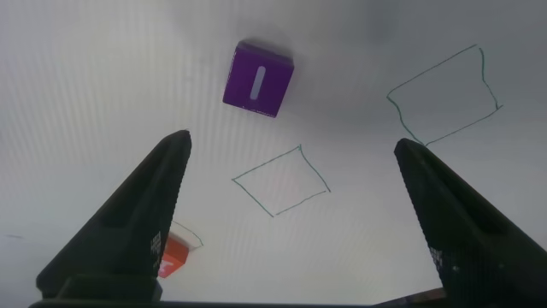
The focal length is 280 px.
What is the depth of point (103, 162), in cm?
18.6
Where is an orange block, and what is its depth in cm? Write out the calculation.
Pixel: (175, 252)
Endpoints: (169, 275), (179, 242)
Span in the image = sqrt((179 - 169)**2 + (275 - 242)**2) = 34 px
Actual span ~ 2.8 cm
Depth = focal length * actual span / span in the image = 280 * 2.8 / 34 = 23.1 cm
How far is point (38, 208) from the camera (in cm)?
21.1
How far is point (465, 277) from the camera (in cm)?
8.1
